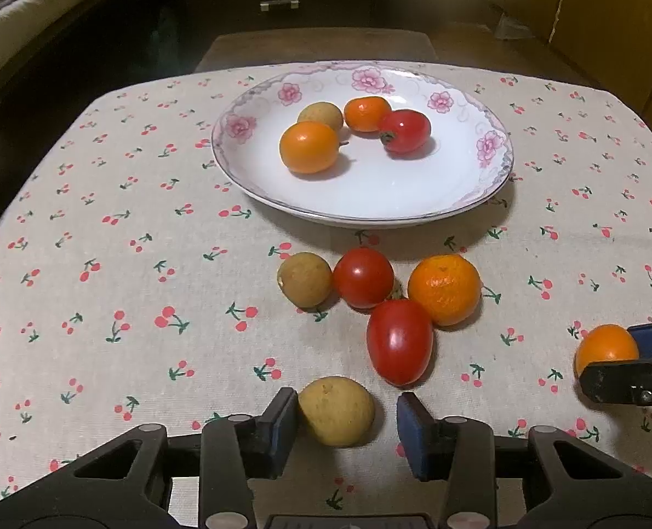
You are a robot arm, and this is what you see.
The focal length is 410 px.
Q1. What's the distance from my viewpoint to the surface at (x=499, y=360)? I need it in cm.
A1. 18.2 centimeters

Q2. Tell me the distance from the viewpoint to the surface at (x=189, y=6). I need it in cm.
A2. 84.5 centimeters

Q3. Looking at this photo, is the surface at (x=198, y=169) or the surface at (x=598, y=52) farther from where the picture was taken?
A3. the surface at (x=598, y=52)

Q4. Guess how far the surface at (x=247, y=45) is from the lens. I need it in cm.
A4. 46.4 centimeters

